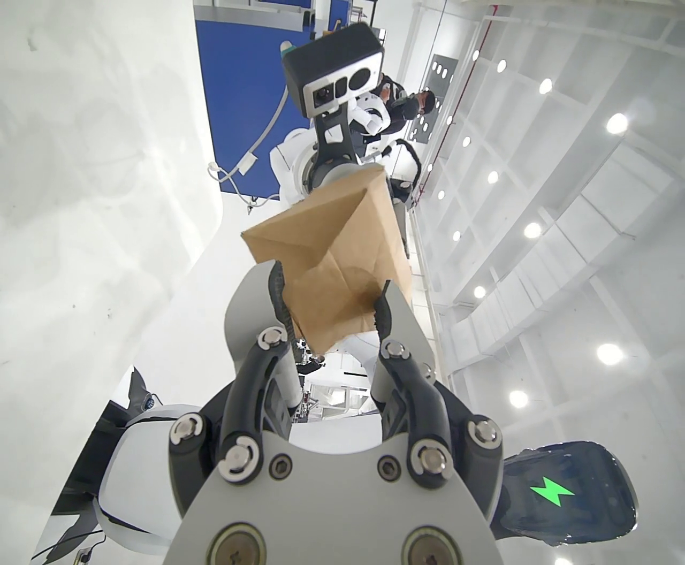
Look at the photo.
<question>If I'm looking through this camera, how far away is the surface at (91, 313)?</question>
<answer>Around 28.6 centimeters.</answer>
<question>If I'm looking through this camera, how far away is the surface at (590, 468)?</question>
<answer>Around 38.2 centimeters.</answer>
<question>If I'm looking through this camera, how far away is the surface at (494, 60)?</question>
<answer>Around 553.3 centimeters.</answer>
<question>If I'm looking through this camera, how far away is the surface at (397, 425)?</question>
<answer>Around 7.8 centimeters.</answer>
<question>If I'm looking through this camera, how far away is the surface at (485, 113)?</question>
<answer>Around 578.8 centimeters.</answer>
